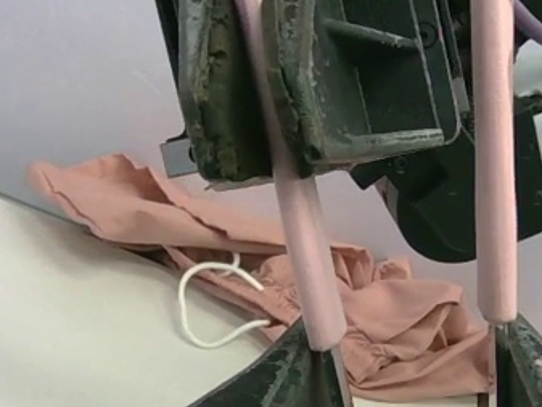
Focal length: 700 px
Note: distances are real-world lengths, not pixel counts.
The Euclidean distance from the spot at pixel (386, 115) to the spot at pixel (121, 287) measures 518 millimetres.
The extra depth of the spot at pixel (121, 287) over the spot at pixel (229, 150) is 535 millimetres.
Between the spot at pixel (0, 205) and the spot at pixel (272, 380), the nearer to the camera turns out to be the spot at pixel (272, 380).
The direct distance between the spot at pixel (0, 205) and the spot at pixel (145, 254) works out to 137 millimetres.
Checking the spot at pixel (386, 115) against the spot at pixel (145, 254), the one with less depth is the spot at pixel (386, 115).
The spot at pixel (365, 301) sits 648 millimetres from the camera.
